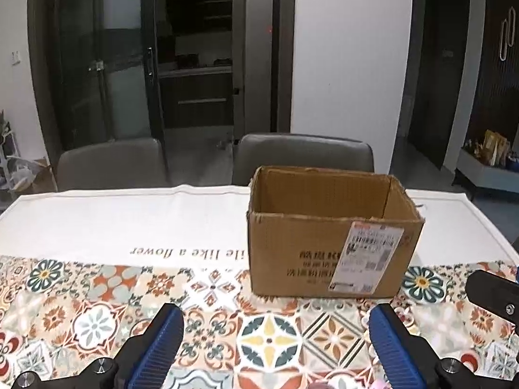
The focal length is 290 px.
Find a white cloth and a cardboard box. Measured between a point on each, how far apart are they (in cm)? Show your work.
White cloth: at (98, 226), depth ~ 57.5 cm
Cardboard box: at (325, 232), depth ~ 35.8 cm
Difference across the image ~ 46.3 cm
Depth difference = 57.5 - 35.8 = 21.7 cm
Total distance = sqrt(difference across the image**2 + depth difference**2) = sqrt(46.3**2 + 21.7**2) = 51.1 cm
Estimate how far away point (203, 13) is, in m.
2.601
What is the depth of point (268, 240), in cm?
37.0
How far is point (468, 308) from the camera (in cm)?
41.0
